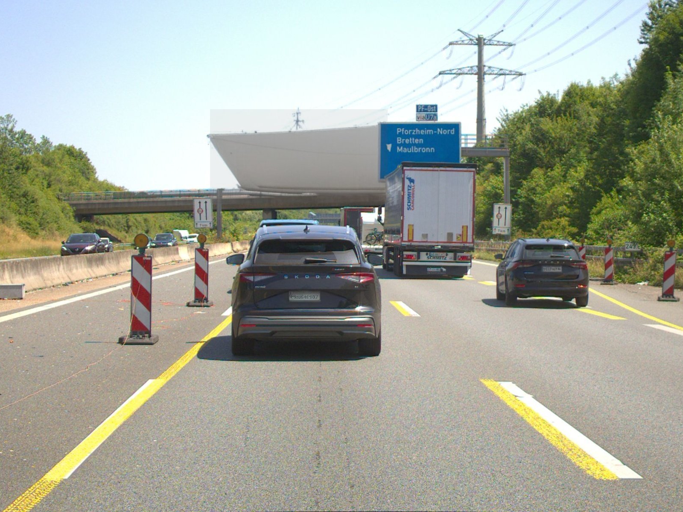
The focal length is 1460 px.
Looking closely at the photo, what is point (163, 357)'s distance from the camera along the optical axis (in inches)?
698

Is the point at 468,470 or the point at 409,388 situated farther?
the point at 409,388

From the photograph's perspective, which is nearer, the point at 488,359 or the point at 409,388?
the point at 409,388

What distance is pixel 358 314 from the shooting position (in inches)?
653

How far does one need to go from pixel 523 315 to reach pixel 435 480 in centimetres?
1875

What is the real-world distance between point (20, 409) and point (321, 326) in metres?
4.83

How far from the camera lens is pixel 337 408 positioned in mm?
12565

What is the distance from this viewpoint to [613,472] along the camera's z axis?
941 centimetres

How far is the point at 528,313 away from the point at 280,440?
17.5 meters

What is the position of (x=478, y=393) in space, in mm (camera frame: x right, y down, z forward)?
(1307, 1306, 13938)

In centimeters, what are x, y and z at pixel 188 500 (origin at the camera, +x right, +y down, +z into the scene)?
(-88, 139, 841)

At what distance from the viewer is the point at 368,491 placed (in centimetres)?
862

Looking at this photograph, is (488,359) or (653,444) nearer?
(653,444)

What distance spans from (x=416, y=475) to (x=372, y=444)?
1.30 meters

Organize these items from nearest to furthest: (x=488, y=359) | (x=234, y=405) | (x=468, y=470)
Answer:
(x=468, y=470) < (x=234, y=405) < (x=488, y=359)

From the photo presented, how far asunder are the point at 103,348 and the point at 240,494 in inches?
450

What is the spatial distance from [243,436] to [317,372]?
508 cm

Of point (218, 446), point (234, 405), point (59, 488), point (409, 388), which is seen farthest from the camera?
point (409, 388)

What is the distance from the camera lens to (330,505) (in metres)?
8.15

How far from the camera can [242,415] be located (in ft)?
40.1

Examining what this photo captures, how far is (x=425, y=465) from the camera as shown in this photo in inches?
378

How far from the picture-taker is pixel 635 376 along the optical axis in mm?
15971

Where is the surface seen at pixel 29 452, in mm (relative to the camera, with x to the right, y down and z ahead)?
(-2160, 1353, 10177)
